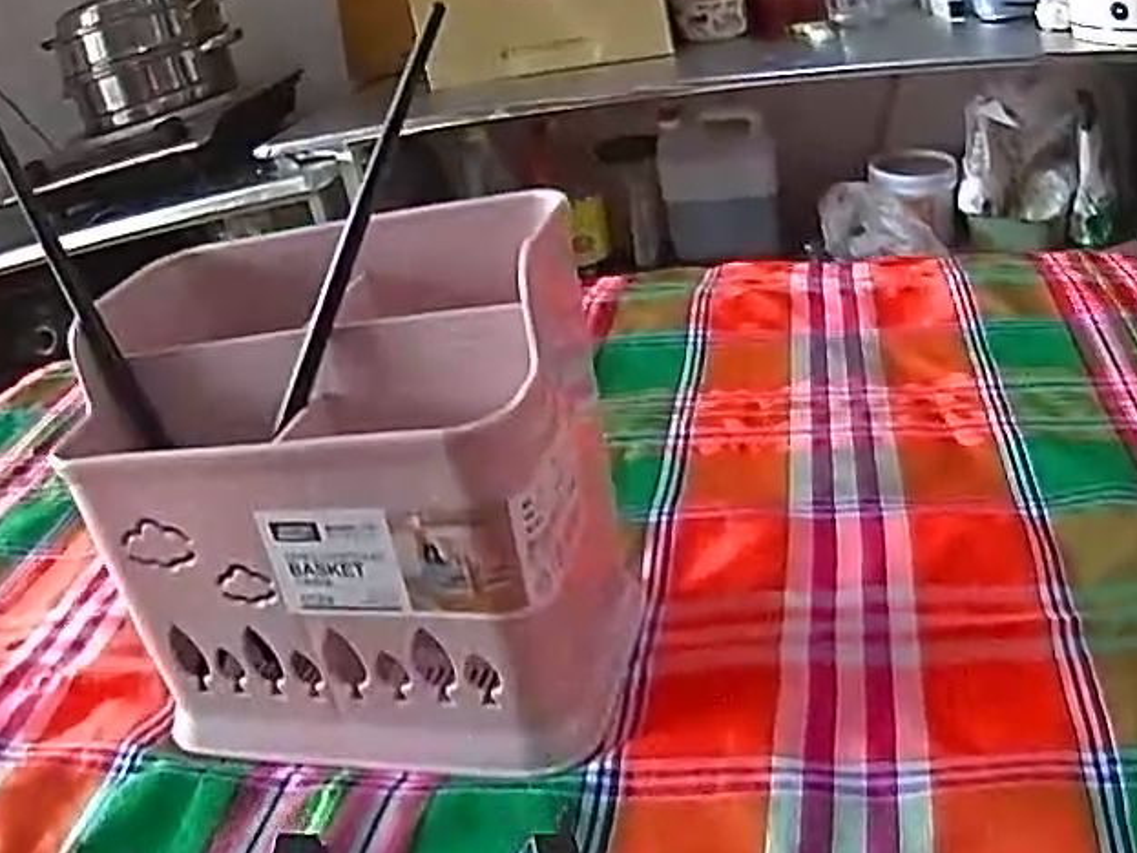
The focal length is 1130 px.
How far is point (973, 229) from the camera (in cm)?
132.3
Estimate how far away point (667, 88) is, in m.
1.070
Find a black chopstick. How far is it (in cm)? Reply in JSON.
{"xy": [72, 284], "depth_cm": 32.9}
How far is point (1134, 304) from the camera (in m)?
0.457
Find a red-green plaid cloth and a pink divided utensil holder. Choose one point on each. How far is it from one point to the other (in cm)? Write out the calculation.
Red-green plaid cloth: at (1075, 753), depth ≈ 25.7 cm
Pink divided utensil holder: at (406, 579), depth ≈ 29.5 cm
Offset across the image ≈ 18.2 cm
Depth offset = 29.5 - 25.7 = 3.8 cm
Total distance = √(offset across the image² + depth offset²) = √(18.2² + 3.8²) = 18.6 cm
